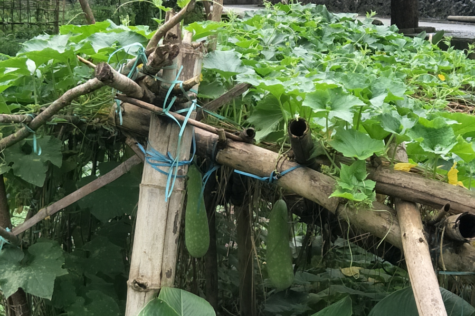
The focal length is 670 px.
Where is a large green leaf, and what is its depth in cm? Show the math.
Position in the image: (355, 144)
Edge pixels: (329, 141), (383, 149)
Size in pixels = √((383 − 329)² + (149 − 141)²) = 55 px
Real size ≈ 14.6 cm
Distance = focal length × real size ÷ size in pixels = 670 × 14.6 ÷ 55 = 177.9 cm
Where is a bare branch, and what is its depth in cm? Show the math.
Position in the image: (79, 194)
Edge pixels: (0, 235), (140, 159)
Size in pixels = √((140 − 0)² + (235 − 159)²) = 159 px
Real size ≈ 52.7 cm
Distance = focal length × real size ÷ size in pixels = 670 × 52.7 ÷ 159 = 222.1 cm
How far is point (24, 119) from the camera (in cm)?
208.6
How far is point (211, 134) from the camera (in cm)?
203.1
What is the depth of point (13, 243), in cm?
226.8
